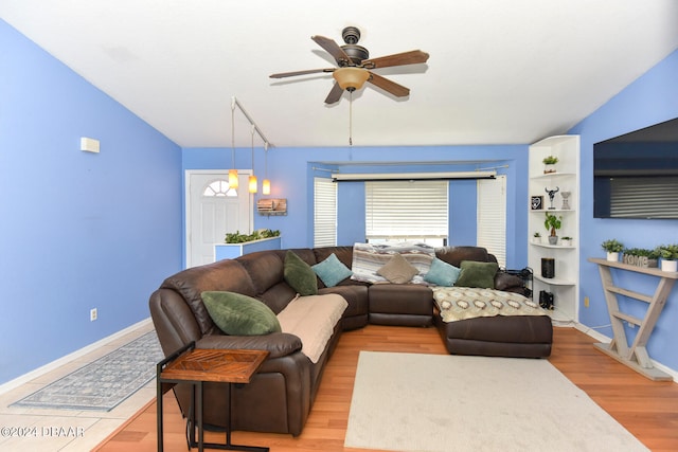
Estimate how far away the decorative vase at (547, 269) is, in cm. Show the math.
Edge pixels: (548, 257), (548, 278)
True size ~ 27.5 cm
Size in pixels = 278 - 257 = 21 px
Focal length ~ 330 px
Depth = focal length * true size / size in pixels = 330 * 27.5 / 21 = 432.1 cm
